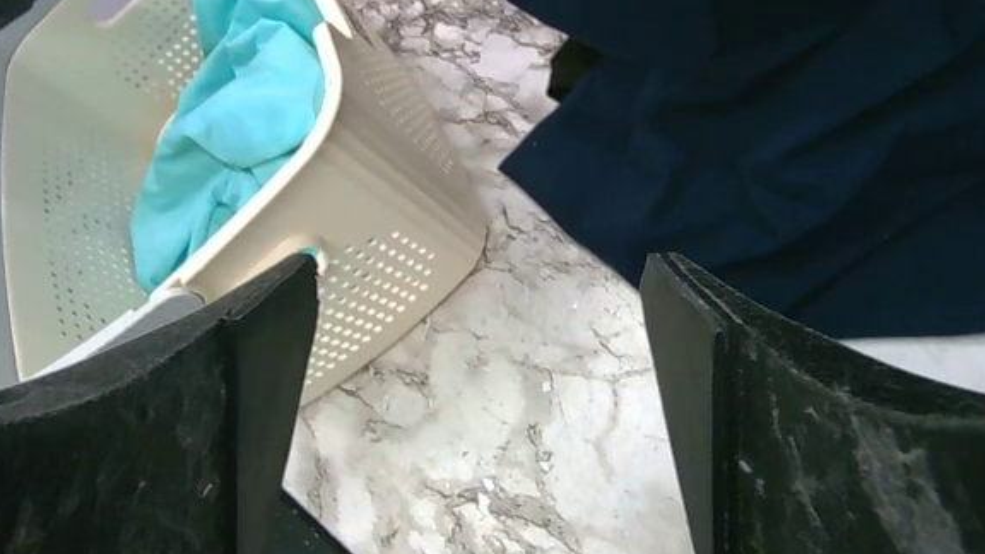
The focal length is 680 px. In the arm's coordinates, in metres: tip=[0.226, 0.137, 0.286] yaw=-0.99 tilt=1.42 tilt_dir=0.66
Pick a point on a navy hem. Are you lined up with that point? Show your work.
Navy hem: pixel (587, 178)
Spot straight below the gripper: (703, 439)
Gap right in the picture ~ -0.049 m
Gap up in the picture ~ 0.165 m
Picture right, in the arm's axes = (cos(yaw), sin(yaw)) = (cos(-0.99), sin(-0.99)) = (0.549, -0.836)
Picture up, in the arm's axes = (-sin(yaw), cos(yaw)) = (0.836, 0.549)
Move = gap right * picture right + gap up * picture up = -0.049 * (0.549, -0.836) + 0.165 * (0.836, 0.549) = (0.111, 0.132) m
Target = tip + move = (0.226, 0.137) + (0.111, 0.132) = (0.337, 0.269) m
Distance to move = sqrt(0.111**2 + 0.132**2) = 0.172 m
Lined up (within 0.02 m)? 0.172 >= 0.02, so no
